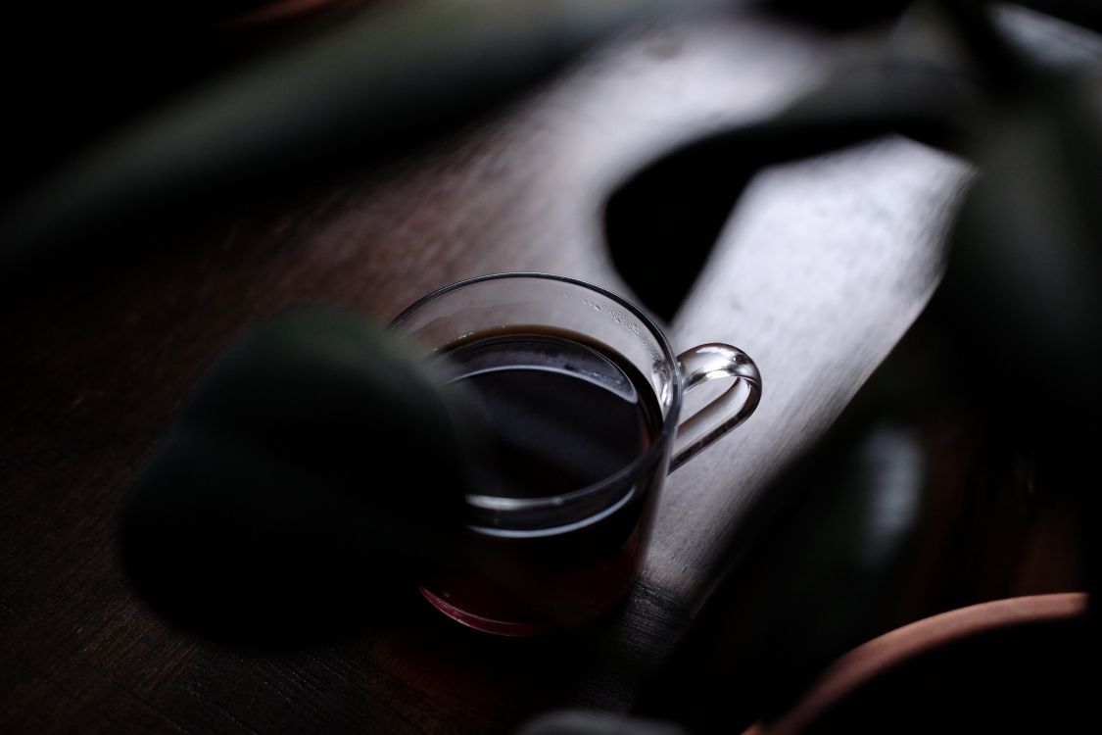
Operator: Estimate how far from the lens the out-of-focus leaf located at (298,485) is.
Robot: ~263 mm
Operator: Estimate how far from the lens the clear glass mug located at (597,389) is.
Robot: ~407 mm
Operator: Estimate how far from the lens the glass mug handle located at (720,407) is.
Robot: ~402 mm
